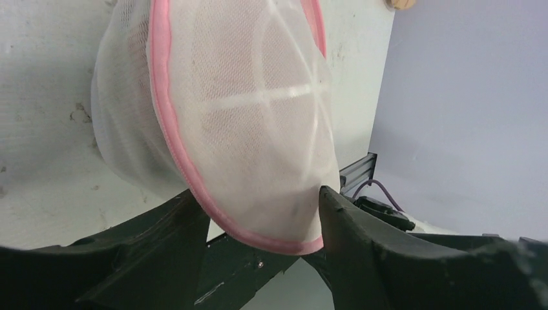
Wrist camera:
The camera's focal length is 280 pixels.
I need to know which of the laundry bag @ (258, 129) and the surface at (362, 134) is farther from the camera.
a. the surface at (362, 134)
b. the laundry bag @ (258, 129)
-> a
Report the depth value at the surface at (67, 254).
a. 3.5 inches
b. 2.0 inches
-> b
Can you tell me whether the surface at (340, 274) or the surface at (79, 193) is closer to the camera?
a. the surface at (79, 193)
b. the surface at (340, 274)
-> b
